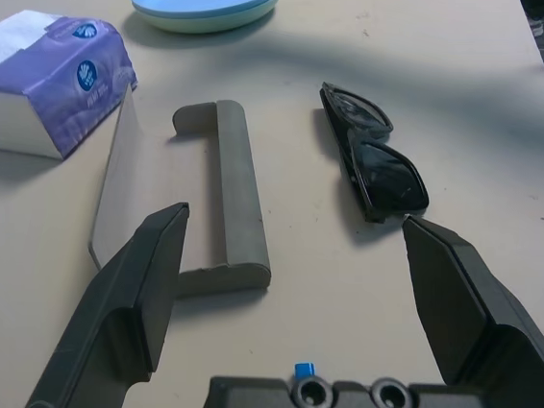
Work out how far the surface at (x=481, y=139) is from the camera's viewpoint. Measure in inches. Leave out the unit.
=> 11.8
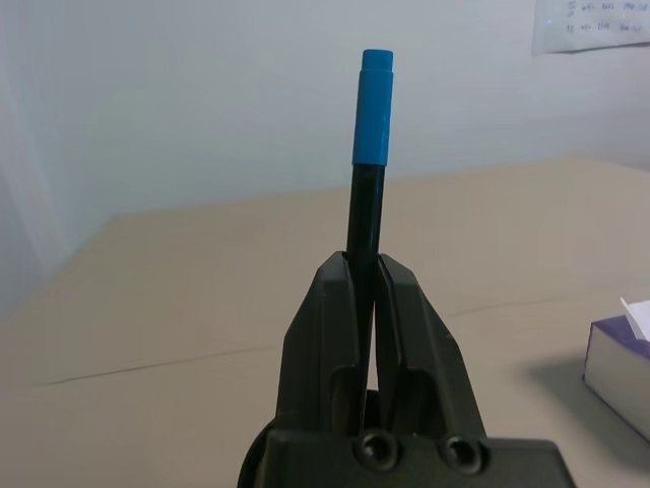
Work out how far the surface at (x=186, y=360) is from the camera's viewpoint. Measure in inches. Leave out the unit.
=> 16.1
